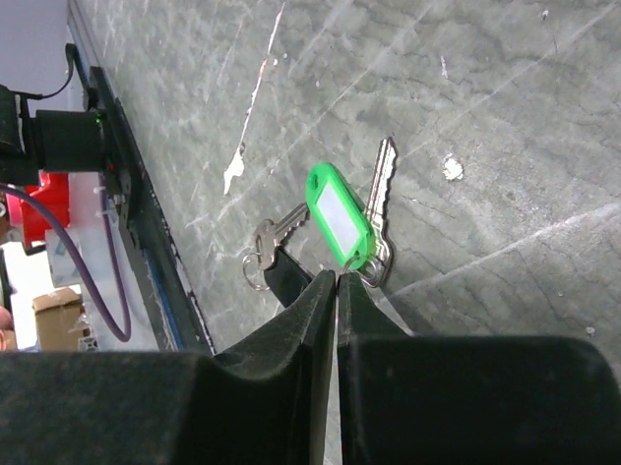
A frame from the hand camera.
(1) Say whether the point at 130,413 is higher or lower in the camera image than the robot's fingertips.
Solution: lower
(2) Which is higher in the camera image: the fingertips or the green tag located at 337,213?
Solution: the green tag located at 337,213
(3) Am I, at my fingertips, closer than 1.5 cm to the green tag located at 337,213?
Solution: no
